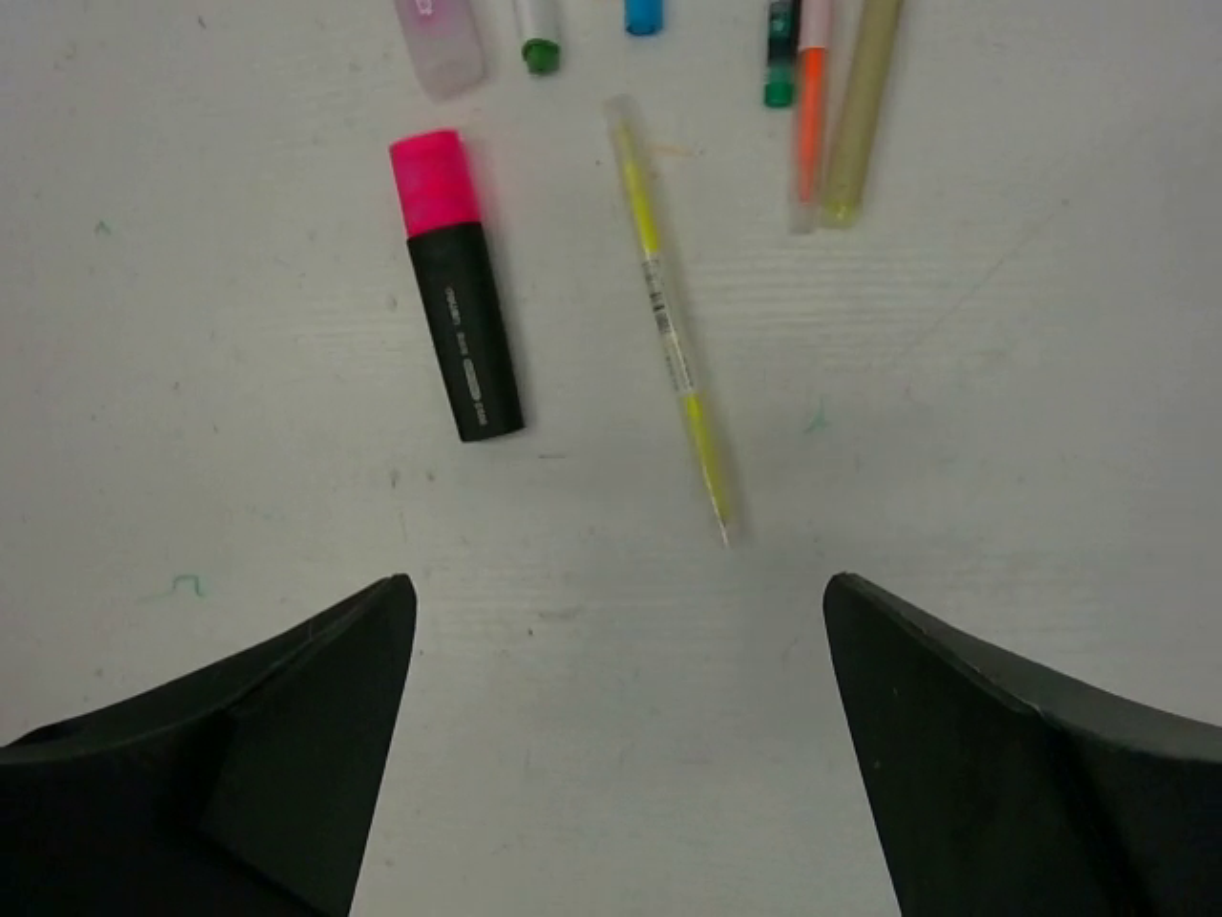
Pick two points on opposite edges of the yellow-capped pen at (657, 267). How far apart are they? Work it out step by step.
Real size ~ 15.5 cm
Edges: (615, 97), (726, 544)
Size in pixels = sqrt((726 - 615)**2 + (544 - 97)**2) = 461 px
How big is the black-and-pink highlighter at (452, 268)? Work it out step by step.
Real size ~ 10.3 cm
Edges: (422, 134), (490, 436)
Size in pixels = sqrt((490 - 422)**2 + (436 - 134)**2) = 310 px
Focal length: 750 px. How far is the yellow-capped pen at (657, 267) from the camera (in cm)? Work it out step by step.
Distance from the camera = focal length * real size / size in pixels = 750 * 15.5 / 461 = 25.2 cm
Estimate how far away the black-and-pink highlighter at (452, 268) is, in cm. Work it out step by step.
Distance from the camera = focal length * real size / size in pixels = 750 * 10.3 / 310 = 24.9 cm
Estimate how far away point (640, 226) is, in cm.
24.8
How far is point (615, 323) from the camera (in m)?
0.258
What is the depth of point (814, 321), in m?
0.245
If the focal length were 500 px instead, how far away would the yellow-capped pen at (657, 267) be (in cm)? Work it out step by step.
Distance from the camera = focal length * real size / size in pixels = 500 * 15.5 / 461 = 16.8 cm
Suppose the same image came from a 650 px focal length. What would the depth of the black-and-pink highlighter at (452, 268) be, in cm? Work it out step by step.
Distance from the camera = focal length * real size / size in pixels = 650 * 10.3 / 310 = 21.6 cm
